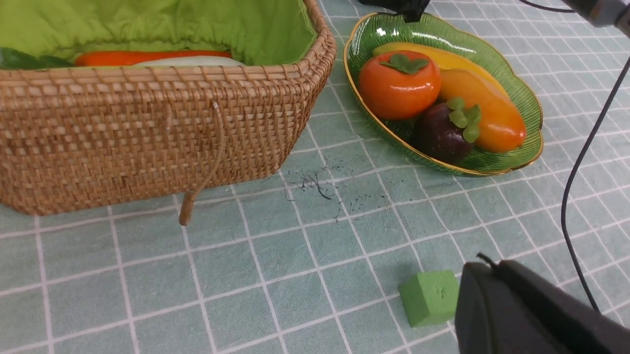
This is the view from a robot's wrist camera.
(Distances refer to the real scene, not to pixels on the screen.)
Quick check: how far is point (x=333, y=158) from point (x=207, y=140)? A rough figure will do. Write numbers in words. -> seventeen centimetres
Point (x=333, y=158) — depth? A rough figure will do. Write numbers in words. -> forty-six centimetres
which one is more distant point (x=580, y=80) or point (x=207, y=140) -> point (x=580, y=80)
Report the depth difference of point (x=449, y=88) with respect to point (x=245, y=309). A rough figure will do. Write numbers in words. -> thirteen centimetres
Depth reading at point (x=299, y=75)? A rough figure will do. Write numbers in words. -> thirty-one centimetres
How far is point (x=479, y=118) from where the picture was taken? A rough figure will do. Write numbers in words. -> forty-five centimetres
